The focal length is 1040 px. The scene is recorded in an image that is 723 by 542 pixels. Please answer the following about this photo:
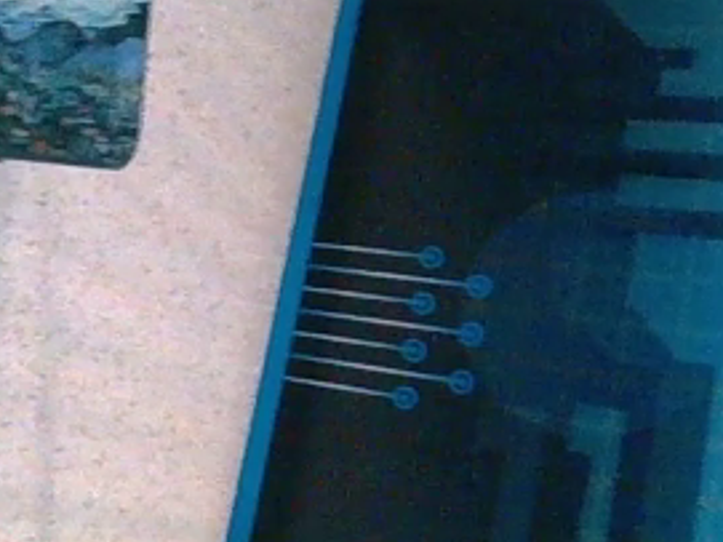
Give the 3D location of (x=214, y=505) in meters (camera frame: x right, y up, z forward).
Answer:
(-0.100, -0.160, 0.699)

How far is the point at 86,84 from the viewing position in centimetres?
35.6

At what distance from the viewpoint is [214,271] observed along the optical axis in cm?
65.3

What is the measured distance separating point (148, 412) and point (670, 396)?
369mm

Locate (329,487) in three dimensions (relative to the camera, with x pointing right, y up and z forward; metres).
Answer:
(-0.025, -0.164, 0.788)

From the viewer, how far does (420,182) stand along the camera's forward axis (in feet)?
2.759

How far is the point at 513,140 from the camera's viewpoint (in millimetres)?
832

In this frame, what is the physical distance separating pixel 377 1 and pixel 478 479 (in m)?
0.405

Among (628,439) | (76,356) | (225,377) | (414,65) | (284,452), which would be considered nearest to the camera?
(76,356)

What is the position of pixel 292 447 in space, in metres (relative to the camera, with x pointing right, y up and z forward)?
(-0.055, -0.136, 0.803)

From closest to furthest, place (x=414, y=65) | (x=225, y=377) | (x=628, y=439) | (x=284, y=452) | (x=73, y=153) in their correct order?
(x=73, y=153) < (x=225, y=377) < (x=628, y=439) < (x=284, y=452) < (x=414, y=65)

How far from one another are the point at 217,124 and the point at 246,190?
0.068 metres

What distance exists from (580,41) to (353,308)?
267 millimetres

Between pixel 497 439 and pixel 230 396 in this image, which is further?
pixel 497 439

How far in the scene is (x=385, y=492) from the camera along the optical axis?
77.7 cm

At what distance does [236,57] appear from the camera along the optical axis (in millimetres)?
649

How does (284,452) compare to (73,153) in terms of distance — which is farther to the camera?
(284,452)

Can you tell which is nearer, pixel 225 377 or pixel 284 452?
pixel 225 377

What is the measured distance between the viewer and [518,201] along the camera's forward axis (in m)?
0.817

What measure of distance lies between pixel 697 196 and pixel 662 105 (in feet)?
0.244

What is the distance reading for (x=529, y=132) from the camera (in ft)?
2.724

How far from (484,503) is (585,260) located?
191 mm

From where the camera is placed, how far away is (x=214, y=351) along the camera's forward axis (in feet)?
2.186
